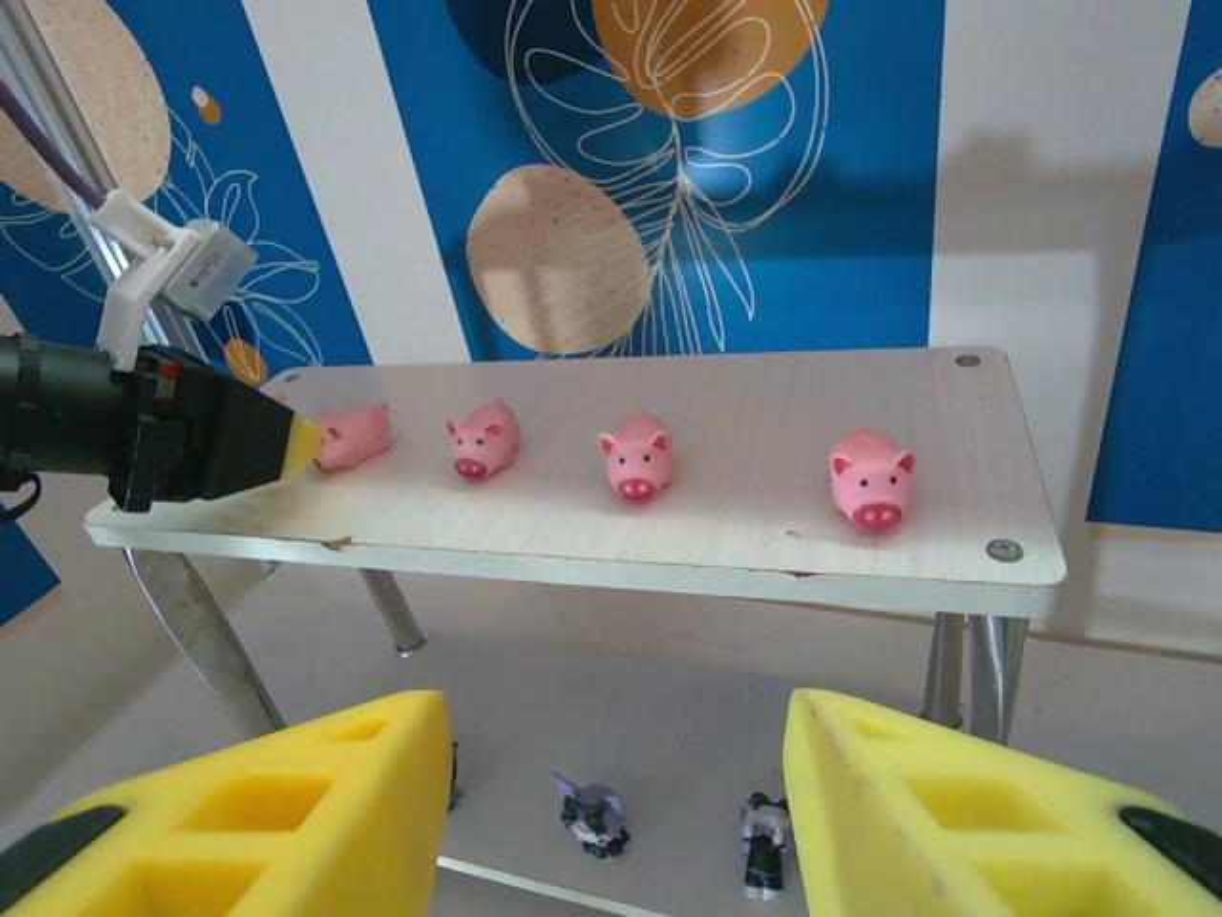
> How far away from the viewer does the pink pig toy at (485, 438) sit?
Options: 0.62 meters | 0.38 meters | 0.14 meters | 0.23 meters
0.38 meters
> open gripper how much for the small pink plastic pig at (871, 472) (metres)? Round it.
0.03 meters
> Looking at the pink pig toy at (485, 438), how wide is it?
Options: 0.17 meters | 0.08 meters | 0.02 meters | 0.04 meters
0.04 meters
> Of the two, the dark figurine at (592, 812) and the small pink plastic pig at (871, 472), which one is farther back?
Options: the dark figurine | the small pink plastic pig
the dark figurine
